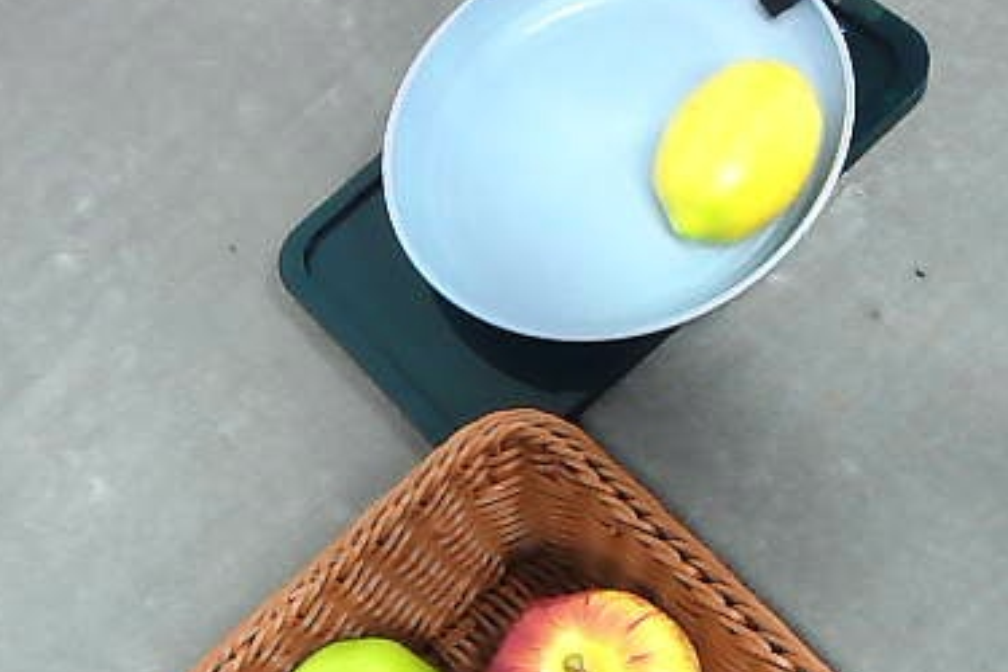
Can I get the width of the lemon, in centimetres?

approx. 7.6 cm

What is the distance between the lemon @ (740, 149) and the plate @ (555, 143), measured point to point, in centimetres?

approx. 10.2 cm

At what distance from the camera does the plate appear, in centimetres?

approx. 55.5 cm

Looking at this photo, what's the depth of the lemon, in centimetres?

approx. 48.6 cm

